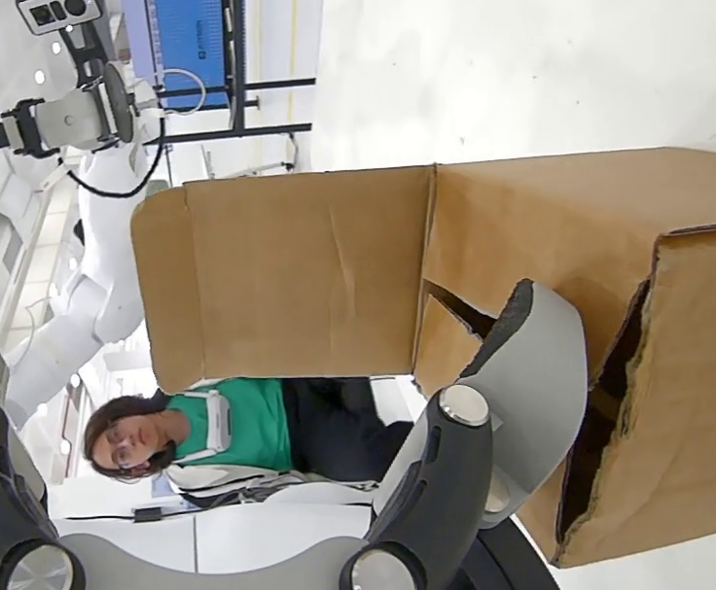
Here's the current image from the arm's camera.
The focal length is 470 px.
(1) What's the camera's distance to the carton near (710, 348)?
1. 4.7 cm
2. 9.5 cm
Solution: 2
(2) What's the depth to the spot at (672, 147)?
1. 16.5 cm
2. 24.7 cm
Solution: 1
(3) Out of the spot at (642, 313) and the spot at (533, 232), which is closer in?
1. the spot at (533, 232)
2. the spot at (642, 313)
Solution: 2
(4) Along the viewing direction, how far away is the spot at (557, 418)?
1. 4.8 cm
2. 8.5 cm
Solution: 2
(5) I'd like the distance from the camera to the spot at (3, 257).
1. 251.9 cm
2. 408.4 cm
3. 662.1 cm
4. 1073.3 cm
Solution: 2
